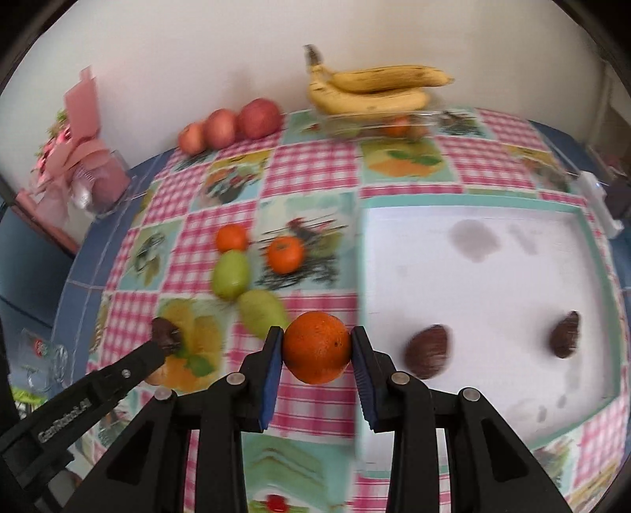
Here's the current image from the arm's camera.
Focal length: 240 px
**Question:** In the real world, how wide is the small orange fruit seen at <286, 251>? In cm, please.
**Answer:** Edge to edge, the small orange fruit seen at <286, 251> spans 3.4 centimeters.

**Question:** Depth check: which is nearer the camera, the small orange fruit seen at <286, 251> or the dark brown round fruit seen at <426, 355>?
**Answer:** Comparing the small orange fruit seen at <286, 251> and the dark brown round fruit seen at <426, 355>, the smaller distance from the camera belongs to the dark brown round fruit.

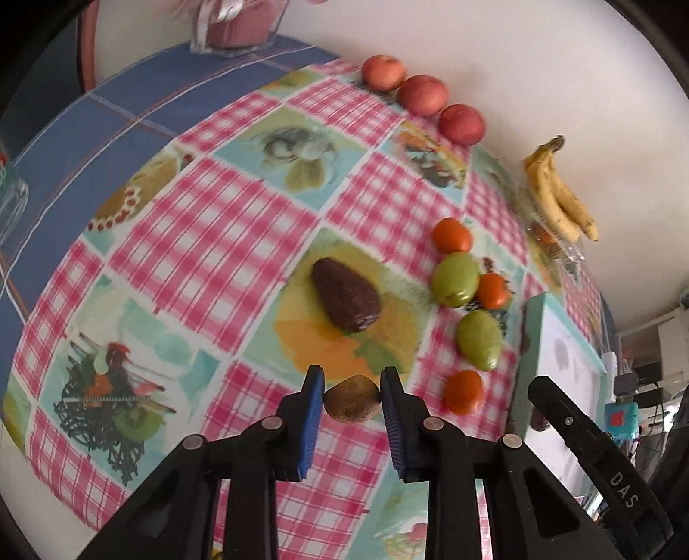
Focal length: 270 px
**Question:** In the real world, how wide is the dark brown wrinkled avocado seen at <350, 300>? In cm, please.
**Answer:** Edge to edge, the dark brown wrinkled avocado seen at <350, 300> spans 3.2 centimeters.

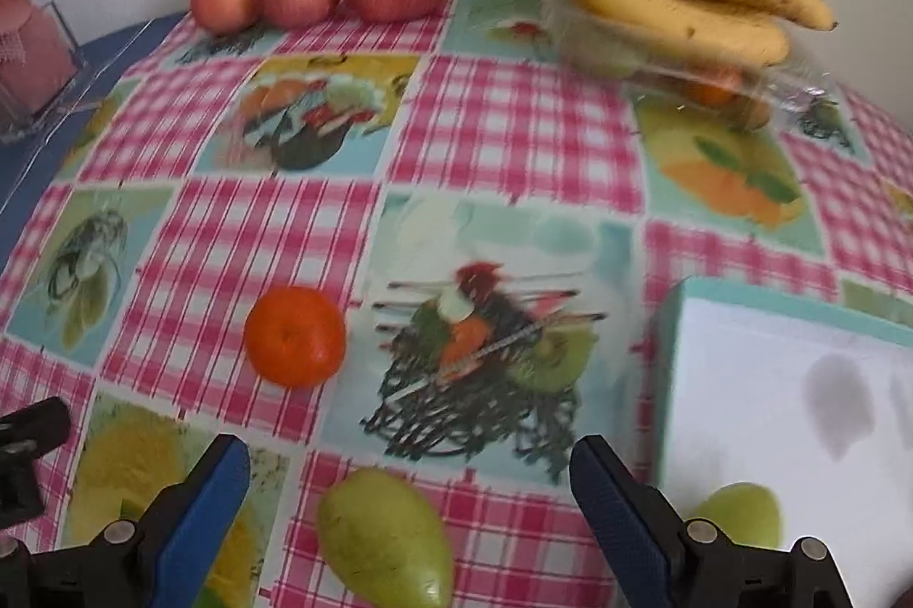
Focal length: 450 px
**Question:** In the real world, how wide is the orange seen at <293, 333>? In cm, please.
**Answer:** Edge to edge, the orange seen at <293, 333> spans 3.7 centimeters.

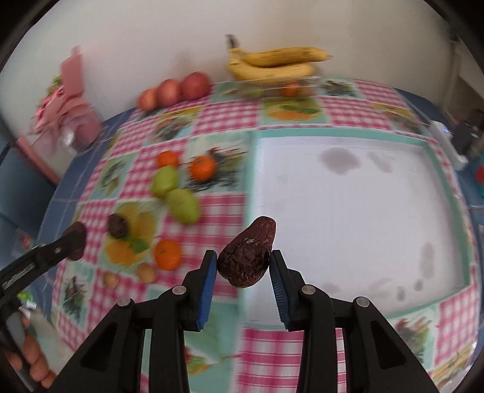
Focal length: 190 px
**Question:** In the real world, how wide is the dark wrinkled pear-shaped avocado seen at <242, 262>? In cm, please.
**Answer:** Edge to edge, the dark wrinkled pear-shaped avocado seen at <242, 262> spans 2.9 centimeters.

